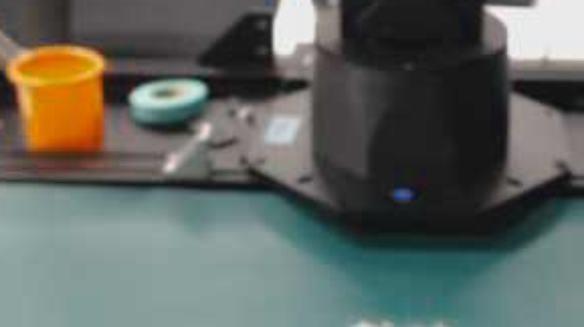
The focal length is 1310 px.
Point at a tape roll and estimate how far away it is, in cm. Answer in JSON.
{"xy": [168, 101], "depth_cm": 92.2}
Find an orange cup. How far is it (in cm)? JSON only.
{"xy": [59, 97], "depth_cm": 87.0}
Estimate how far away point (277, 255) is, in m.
0.77
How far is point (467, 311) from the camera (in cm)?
71.5
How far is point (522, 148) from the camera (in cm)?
84.4
